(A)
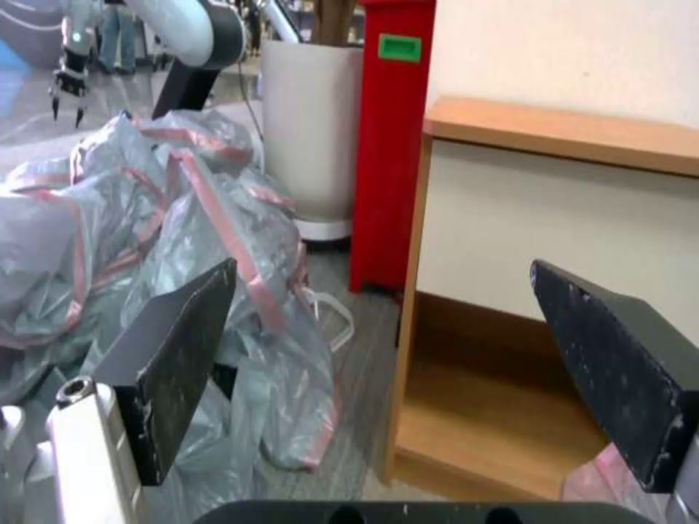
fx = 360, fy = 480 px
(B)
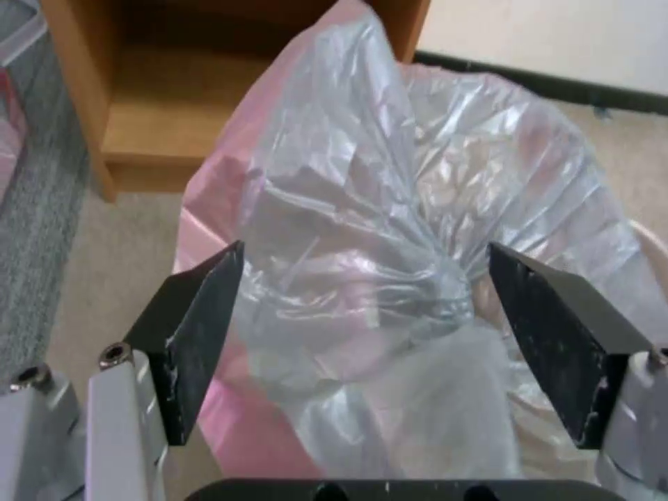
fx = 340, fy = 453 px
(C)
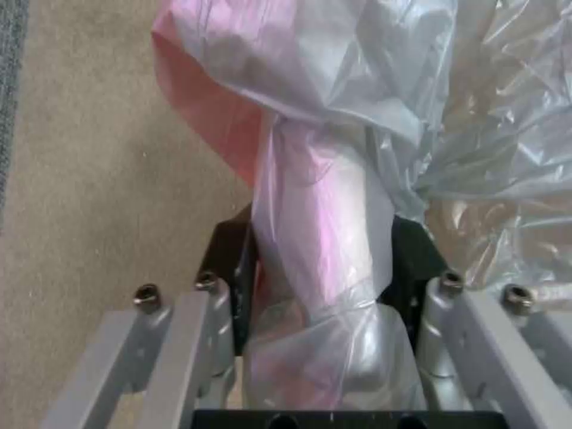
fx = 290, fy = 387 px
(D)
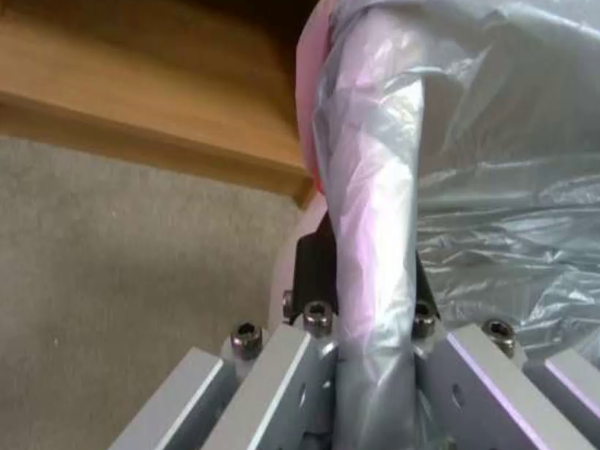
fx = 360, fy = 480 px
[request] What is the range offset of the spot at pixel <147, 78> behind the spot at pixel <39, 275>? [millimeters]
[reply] approximately 64 millimeters
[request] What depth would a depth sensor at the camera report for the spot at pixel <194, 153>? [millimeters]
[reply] approximately 447 millimeters
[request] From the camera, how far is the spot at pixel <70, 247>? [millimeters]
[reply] approximately 387 millimeters
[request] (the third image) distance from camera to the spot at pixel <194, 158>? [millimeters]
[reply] approximately 337 millimeters
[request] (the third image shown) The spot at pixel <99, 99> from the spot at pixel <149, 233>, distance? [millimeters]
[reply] approximately 133 millimeters
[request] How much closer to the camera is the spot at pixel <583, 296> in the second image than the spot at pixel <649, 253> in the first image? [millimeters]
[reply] 269 millimeters
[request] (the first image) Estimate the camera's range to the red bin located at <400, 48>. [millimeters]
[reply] approximately 795 millimeters
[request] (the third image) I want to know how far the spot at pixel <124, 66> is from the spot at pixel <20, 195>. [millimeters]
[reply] approximately 149 millimeters
